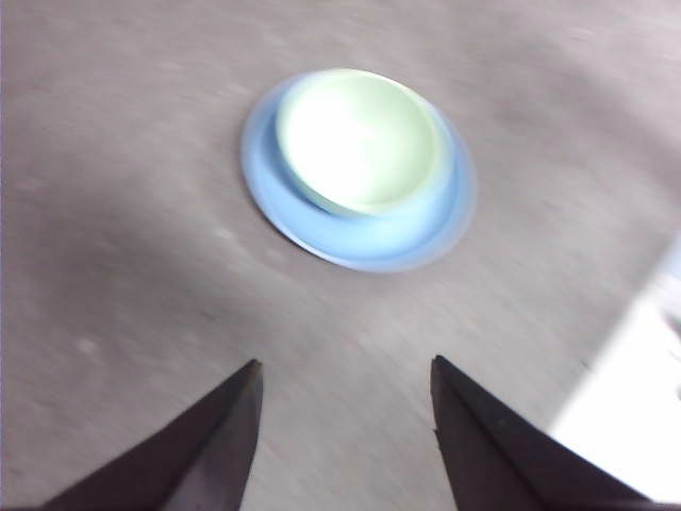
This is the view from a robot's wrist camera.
Hey, is the plate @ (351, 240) within 20 in of your fingertips right now? Format: JSON
Answer: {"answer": true}
